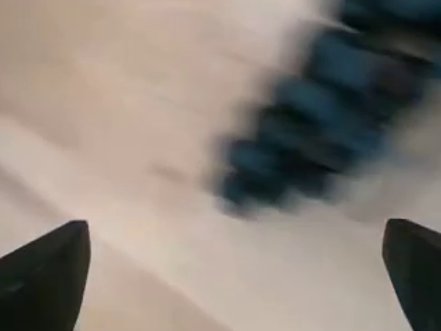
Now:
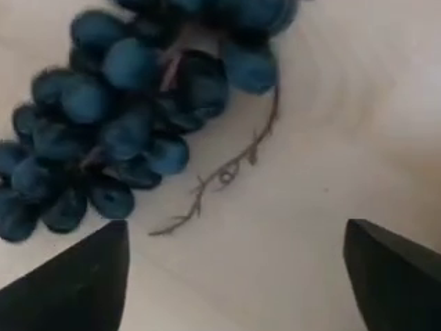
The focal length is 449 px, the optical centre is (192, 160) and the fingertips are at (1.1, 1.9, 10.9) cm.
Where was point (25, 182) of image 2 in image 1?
[251, 171]
